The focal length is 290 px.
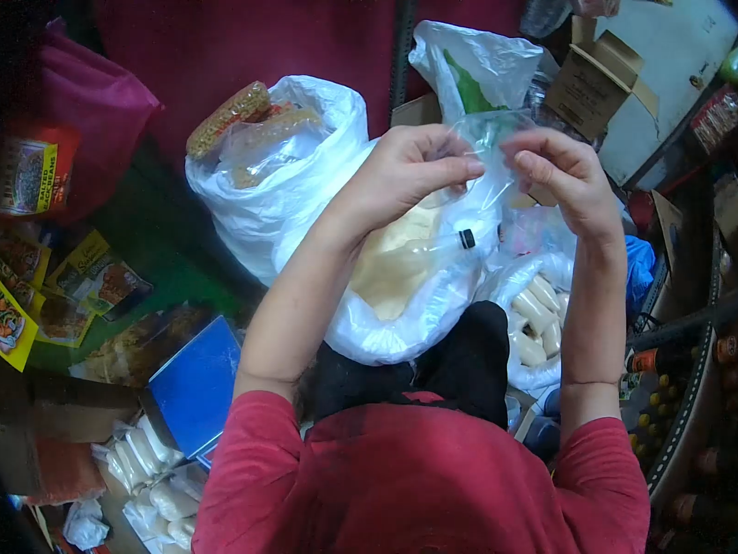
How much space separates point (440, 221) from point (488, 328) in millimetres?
257

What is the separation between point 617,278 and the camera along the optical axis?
19.1cm

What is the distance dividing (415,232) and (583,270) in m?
0.319

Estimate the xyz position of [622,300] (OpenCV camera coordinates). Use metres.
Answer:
(0.253, 0.021, 0.200)

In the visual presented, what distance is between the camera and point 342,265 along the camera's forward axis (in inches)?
9.62

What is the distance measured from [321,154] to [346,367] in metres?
0.365

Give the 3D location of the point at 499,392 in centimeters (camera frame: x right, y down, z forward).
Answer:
(25.0, 22.5, 47.6)

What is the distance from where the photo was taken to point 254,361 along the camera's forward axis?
265 millimetres

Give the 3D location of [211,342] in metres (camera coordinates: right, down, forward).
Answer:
(-0.381, 0.152, 0.593)

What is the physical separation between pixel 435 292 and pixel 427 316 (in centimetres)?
4.7

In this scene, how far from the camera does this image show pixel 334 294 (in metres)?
0.262

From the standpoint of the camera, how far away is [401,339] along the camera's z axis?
36.8cm

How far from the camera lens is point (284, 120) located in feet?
1.478

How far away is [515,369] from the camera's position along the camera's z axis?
0.590 m

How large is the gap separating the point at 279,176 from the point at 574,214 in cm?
37.0

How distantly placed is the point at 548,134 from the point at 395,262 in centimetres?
35.8

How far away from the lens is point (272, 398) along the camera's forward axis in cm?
24.8

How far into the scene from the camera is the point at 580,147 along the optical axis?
0.521ft
